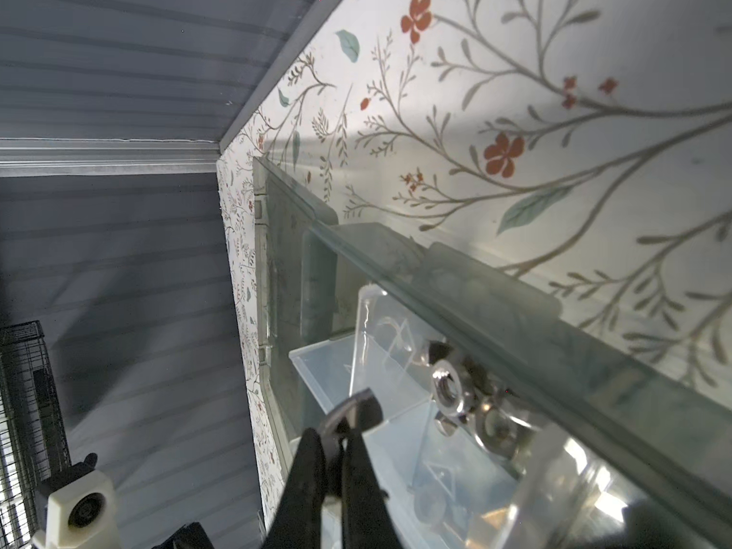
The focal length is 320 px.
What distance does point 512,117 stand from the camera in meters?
0.122

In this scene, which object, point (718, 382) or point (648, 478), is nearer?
point (648, 478)

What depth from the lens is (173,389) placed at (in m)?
0.608

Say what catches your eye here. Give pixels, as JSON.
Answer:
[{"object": "containers", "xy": [392, 431]}]

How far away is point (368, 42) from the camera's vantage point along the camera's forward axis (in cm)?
17.6

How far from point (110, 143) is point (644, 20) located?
2.137 ft

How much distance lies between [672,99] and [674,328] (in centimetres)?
5.7

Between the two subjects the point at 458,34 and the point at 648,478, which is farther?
the point at 458,34

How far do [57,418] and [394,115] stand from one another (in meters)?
0.549

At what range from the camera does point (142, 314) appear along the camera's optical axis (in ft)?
1.856

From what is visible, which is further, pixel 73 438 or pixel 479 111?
pixel 73 438

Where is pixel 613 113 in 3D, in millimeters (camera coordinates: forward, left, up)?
(99, -70, 44)

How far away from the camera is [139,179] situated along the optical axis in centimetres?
54.6

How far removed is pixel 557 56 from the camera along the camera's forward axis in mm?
108

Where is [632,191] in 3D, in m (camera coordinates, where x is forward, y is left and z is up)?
(0.099, -0.075, 0.022)

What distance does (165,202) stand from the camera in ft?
1.880

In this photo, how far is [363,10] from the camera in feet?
0.575
